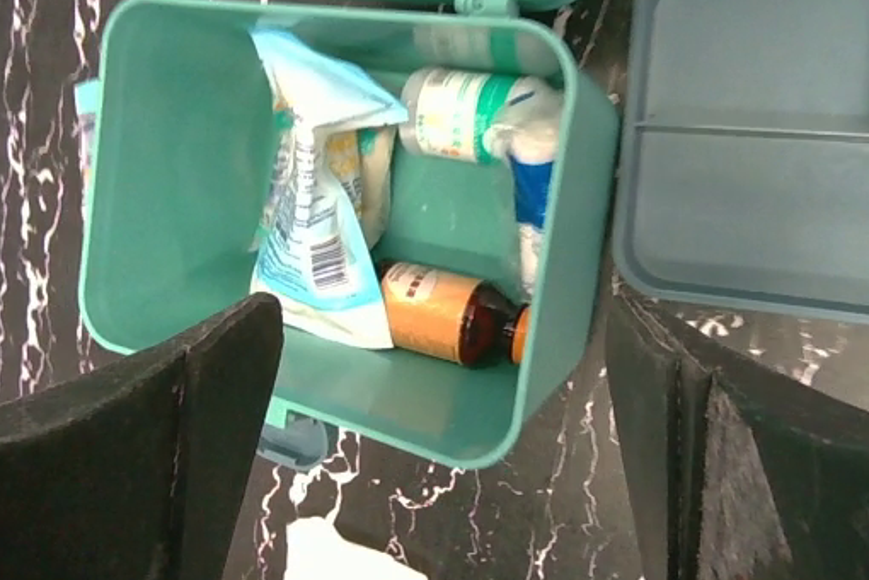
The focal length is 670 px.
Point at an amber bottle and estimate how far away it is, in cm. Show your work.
Pixel: (448, 316)
Edges: (438, 357), (458, 275)
Span in pixels = √((458 − 438)² + (357 − 275)²) = 84 px
Real span ≈ 4.2 cm
Distance from the camera = focal length × real span ÷ span in pixels = 670 × 4.2 ÷ 84 = 33.5 cm
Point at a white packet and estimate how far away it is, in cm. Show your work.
Pixel: (312, 265)
Edges: (327, 338), (329, 58)
Span in pixels = √((329 − 327)² + (338 − 58)²) = 280 px
Real span ≈ 14.0 cm
Distance from the camera = focal length × real span ÷ span in pixels = 670 × 14.0 ÷ 280 = 33.5 cm
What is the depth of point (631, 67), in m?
0.313
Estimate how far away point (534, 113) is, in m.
0.295
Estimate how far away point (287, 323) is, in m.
0.363
